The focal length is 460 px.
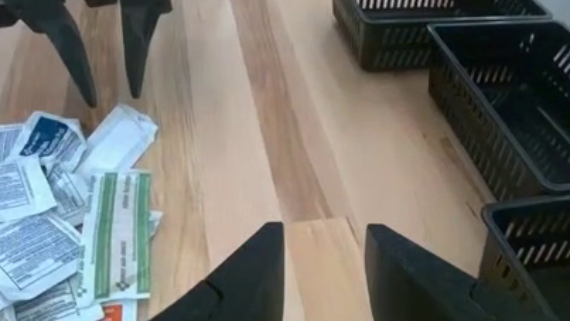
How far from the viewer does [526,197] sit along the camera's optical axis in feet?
0.800

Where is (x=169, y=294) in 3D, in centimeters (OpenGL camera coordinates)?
(-5.8, -6.7, -22.8)

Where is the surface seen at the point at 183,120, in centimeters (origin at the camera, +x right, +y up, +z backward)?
(-7.0, 2.7, -31.6)

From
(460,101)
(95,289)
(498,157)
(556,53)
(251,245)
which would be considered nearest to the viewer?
(251,245)

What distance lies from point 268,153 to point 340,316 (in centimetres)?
11.6

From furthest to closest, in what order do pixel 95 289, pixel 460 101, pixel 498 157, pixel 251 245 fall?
pixel 460 101, pixel 498 157, pixel 95 289, pixel 251 245

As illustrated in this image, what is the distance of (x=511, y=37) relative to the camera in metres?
0.344

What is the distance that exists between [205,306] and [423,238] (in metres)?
0.221

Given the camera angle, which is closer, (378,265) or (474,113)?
(378,265)

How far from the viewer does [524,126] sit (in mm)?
339

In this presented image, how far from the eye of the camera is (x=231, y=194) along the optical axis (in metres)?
0.276

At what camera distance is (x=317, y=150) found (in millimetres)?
307

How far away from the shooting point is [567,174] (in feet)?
1.003

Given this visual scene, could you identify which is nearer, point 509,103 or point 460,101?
point 460,101

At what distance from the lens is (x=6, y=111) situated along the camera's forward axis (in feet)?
1.005

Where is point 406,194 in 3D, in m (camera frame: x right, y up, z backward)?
(0.076, -0.021, -0.288)

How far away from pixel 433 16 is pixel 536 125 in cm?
15.2

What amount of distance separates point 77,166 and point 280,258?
0.726 feet

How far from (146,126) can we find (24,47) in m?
0.140

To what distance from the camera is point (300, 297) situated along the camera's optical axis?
23.4cm

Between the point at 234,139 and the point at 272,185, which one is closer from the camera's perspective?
the point at 272,185

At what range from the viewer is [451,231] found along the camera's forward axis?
0.888ft

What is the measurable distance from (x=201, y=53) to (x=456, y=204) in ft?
0.735
